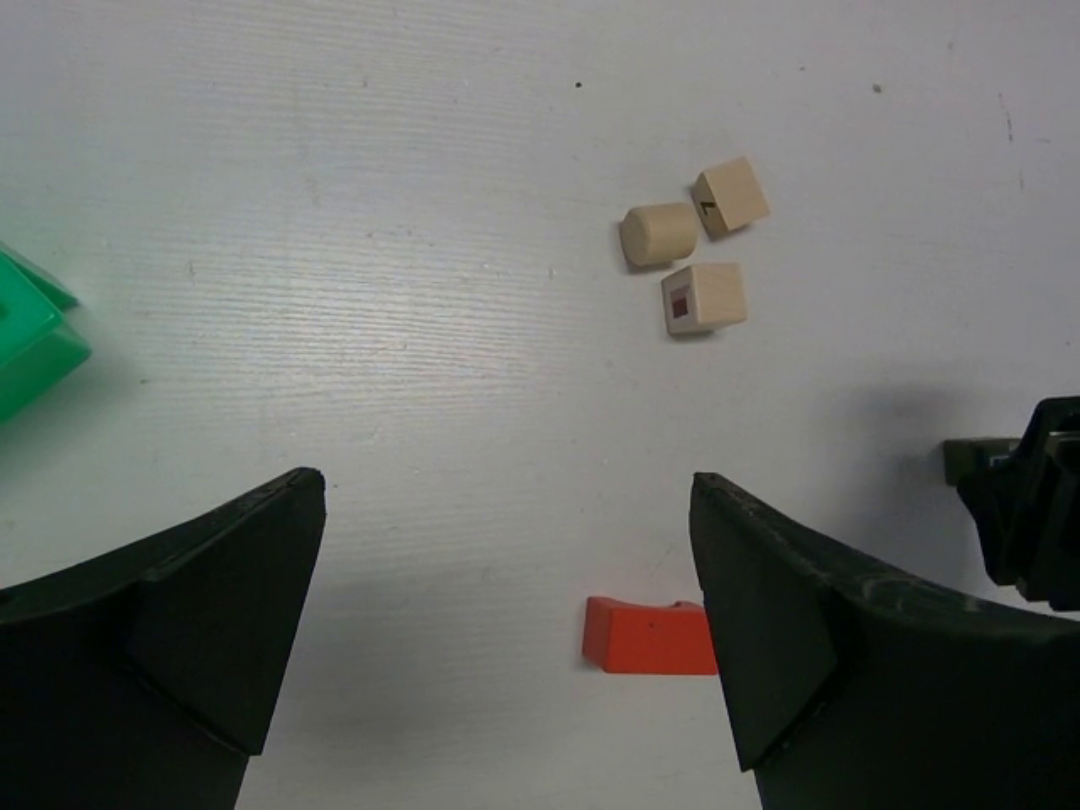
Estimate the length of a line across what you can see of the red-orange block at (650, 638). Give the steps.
True size ≈ 3.0 cm
Opposite edges: (649, 672), (651, 606)
Apparent size = √((651 - 649)² + (672 - 606)²) = 66 px
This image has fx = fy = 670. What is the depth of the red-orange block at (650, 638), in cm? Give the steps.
Depth = focal length × true size / apparent size = 670 × 3.0 / 66 = 30.5 cm
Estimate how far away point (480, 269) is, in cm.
32.5
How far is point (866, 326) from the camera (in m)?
0.393
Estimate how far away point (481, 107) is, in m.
0.330
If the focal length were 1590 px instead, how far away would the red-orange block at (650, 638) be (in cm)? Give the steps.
Depth = focal length × true size / apparent size = 1590 × 3.0 / 66 = 72.3 cm
